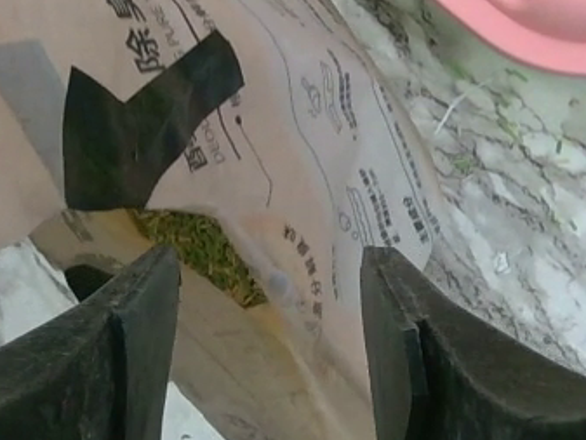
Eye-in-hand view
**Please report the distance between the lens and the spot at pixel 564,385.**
76 millimeters

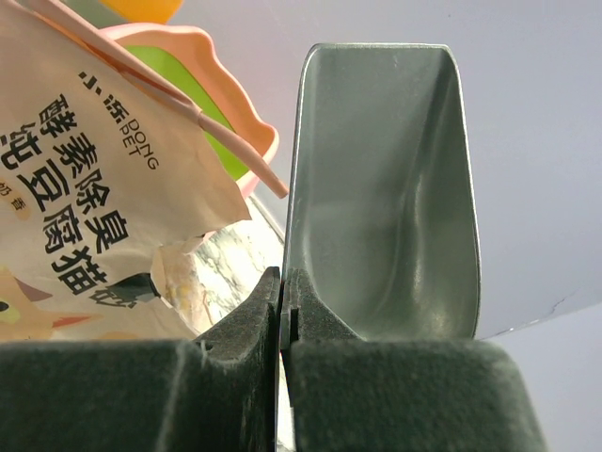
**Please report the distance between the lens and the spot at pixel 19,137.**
227 millimeters

